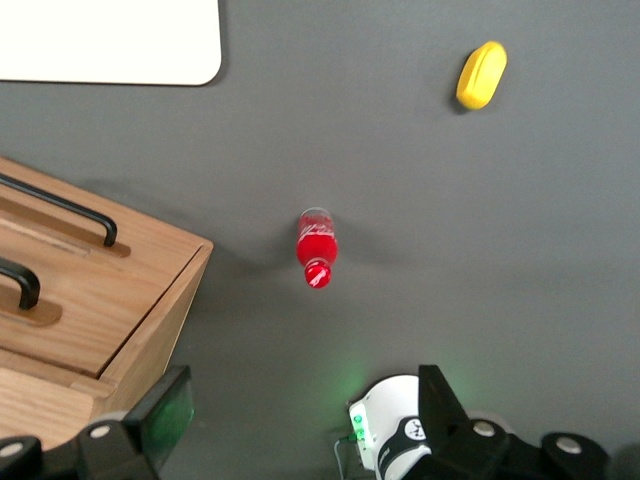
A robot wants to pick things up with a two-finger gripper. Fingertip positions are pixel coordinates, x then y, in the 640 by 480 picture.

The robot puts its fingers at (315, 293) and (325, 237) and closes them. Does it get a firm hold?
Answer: Yes

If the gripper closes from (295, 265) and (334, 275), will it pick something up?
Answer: Yes

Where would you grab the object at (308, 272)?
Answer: [[295, 267], [337, 263]]

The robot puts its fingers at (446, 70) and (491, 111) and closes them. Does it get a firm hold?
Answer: Yes

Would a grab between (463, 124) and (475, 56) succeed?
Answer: No

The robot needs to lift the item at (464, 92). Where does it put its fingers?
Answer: [[449, 67], [501, 88]]

